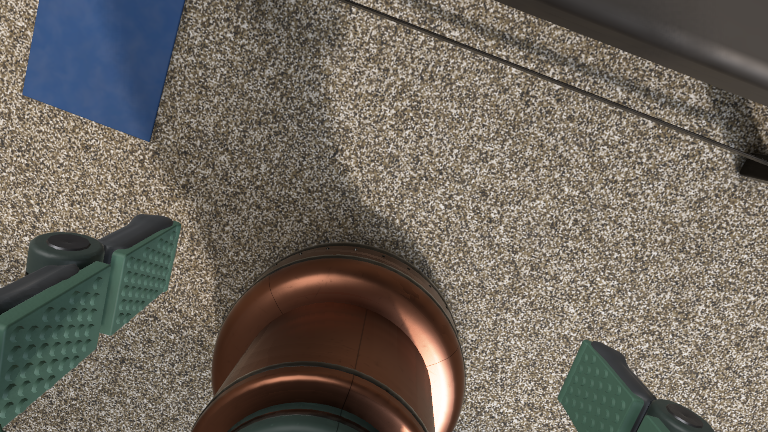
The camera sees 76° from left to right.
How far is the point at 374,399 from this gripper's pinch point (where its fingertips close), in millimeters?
547

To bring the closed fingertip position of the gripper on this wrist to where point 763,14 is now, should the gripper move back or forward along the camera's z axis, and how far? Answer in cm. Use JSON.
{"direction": "forward", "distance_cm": 6.6}

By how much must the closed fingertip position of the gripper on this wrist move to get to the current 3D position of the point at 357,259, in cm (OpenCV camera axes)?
(-5.0, 5.2, 80.0)

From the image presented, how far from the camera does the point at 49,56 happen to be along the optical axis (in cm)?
104.5

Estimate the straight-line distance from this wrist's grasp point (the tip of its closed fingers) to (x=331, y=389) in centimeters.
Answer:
54.4

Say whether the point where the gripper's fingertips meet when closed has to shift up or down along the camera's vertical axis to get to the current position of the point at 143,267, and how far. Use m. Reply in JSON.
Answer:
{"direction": "up", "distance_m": 0.019}

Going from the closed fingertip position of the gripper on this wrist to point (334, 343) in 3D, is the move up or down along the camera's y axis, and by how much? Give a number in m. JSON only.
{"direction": "down", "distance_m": 0.163}

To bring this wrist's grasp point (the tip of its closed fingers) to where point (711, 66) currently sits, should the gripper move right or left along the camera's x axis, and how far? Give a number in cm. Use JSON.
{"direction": "right", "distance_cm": 16.5}

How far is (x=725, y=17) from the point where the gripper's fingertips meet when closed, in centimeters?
21.8

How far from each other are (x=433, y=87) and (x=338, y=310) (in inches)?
19.27

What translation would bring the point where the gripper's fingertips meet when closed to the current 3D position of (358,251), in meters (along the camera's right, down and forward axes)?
(-0.051, 0.041, 0.861)

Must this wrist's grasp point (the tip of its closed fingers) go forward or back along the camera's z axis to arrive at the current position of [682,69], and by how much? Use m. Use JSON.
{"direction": "forward", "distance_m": 0.103}

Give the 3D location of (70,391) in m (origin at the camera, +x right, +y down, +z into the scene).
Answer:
(-0.784, 0.439, 1.240)

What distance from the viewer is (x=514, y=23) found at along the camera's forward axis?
984 millimetres

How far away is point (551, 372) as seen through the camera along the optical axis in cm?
115.3

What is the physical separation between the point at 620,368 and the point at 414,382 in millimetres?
680

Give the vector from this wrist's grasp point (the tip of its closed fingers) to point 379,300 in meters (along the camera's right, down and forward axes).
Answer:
(-0.006, 0.125, 0.759)

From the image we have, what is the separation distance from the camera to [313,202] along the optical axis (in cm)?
109.2

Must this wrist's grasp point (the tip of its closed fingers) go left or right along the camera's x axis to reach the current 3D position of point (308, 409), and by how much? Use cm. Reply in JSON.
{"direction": "left", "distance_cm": 9.8}

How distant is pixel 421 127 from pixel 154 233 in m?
0.93
